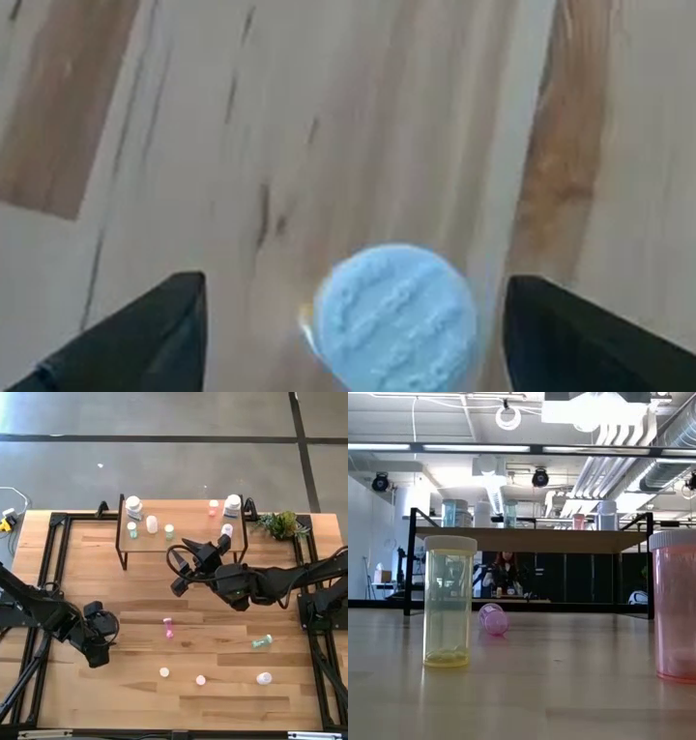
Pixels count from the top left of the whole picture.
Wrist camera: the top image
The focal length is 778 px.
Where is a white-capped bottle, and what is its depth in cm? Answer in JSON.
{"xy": [390, 323], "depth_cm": 8.6}
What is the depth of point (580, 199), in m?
0.17
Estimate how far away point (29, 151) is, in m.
0.16
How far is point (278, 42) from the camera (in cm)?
16.8
